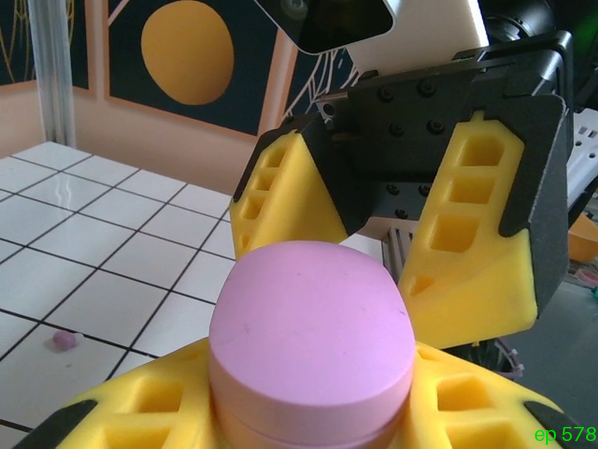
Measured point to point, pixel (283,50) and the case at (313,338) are 68 centimeters apart.
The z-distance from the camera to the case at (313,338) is 6 centimeters.
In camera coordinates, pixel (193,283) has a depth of 50 centimeters.
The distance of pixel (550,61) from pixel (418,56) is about 5 centimeters.
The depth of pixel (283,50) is 66 centimeters.
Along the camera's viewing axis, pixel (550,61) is 10 centimeters out.
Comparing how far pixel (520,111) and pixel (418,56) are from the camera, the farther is pixel (418,56).
